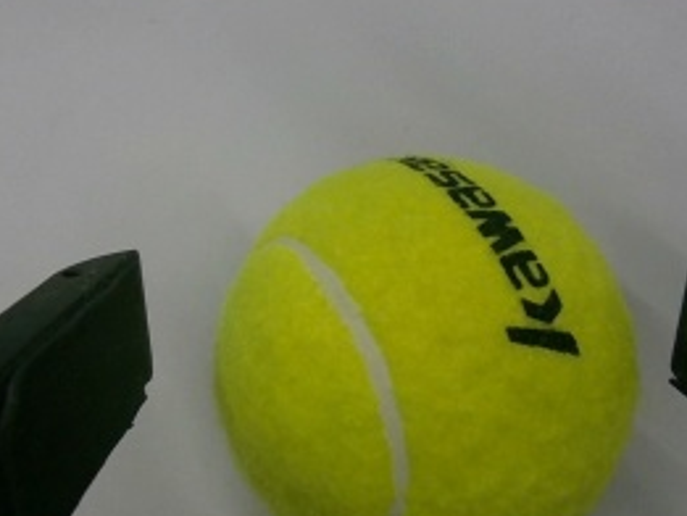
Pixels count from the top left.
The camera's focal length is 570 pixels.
The yellow tennis ball at (425,348) has a depth from the camera of 2.6 inches.
The point at (51,164) has a depth from the camera of 6.0 inches.
The point at (80,135) has a depth from the camera of 6.1 inches.
The point at (203,188) has a depth from the camera of 5.8 inches.
The point at (435,106) has a depth from the camera of 5.8 inches.
The point at (546,412) has a depth from the camera of 2.6 inches.
